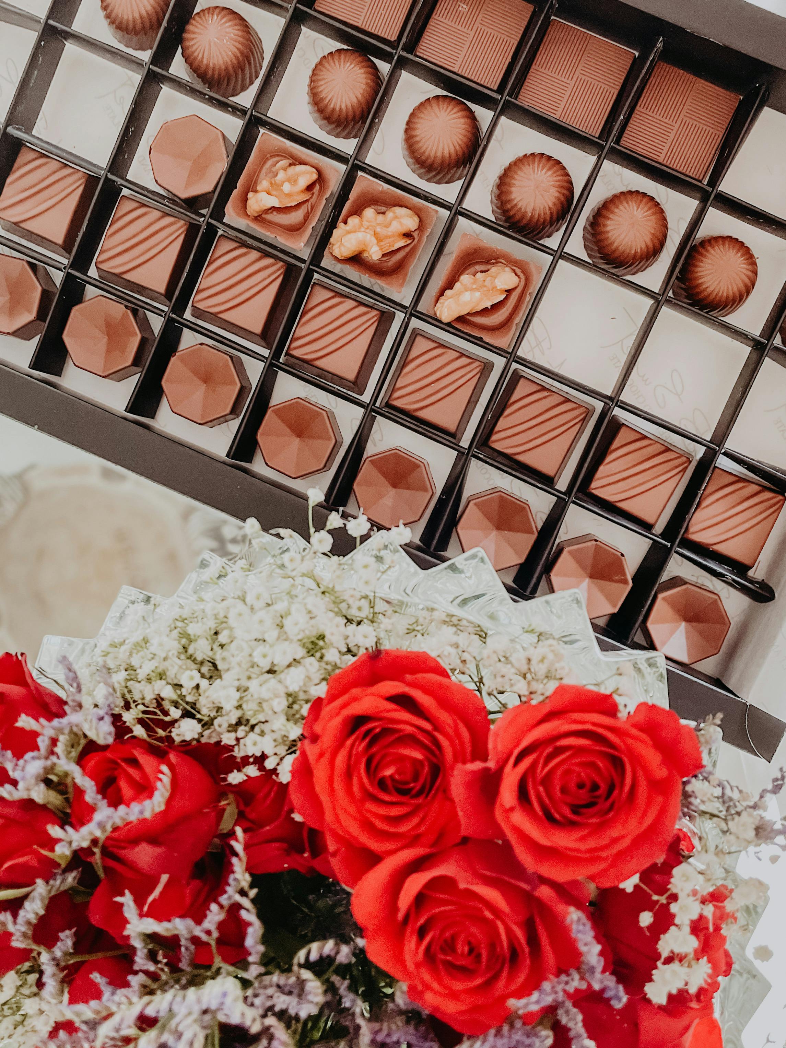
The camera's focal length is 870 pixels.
Roughly how long would you say the walnut piece at [373, 233] is in cm? Format: JSON
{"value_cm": 3}
Would a 3 centimetres slot accommodate the walnut piece at [373, 233] widthwise? Format: JSON
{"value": true}
How wide does the square chocolate at [575, 77] measure in cm? Format: JSON
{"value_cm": 3}
How wide is the milk chocolate piece at [399, 256], for grasping purposes in cm? Format: JSON
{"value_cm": 3}
Compute the depth of the chocolate with wavy lines at [240, 290] in camera coordinates. Answer in cm. Format: JSON
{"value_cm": 26}
How wide is the chocolate with wavy lines at [240, 290] from the gripper's point of view in cm? Format: JSON
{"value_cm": 3}
Estimate the distance that separates the square chocolate at [575, 77] and the walnut piece at [373, 233]. Answer in cm. Format: JSON
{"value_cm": 8}
